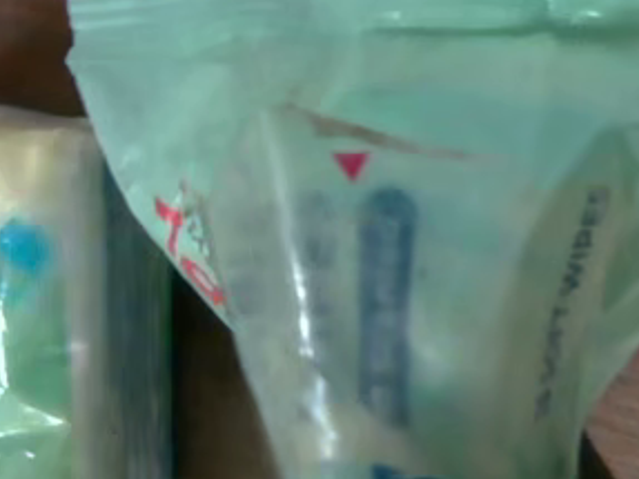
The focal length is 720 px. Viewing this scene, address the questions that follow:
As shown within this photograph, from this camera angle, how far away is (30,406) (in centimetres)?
9.8

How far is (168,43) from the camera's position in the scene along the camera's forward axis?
0.102 m

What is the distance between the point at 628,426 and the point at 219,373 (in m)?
0.065

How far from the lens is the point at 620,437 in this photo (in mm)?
102

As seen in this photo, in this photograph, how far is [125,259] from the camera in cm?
10.3

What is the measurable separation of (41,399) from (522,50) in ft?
0.241

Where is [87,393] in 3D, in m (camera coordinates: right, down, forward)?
(-0.028, 0.019, 0.099)

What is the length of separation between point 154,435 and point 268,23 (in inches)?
2.52

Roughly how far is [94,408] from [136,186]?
2.9cm

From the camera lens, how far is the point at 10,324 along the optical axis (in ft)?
0.318

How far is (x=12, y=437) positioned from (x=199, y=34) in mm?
56

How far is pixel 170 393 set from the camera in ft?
0.402

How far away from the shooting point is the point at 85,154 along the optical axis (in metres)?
0.096

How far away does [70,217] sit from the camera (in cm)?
9.5

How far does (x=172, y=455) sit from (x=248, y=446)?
0.041 ft

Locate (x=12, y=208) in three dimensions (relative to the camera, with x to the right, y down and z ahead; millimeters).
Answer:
(-36, -4, 95)

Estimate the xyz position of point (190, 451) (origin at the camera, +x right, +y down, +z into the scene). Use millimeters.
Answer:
(-20, 35, 128)

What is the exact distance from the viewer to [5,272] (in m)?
0.096
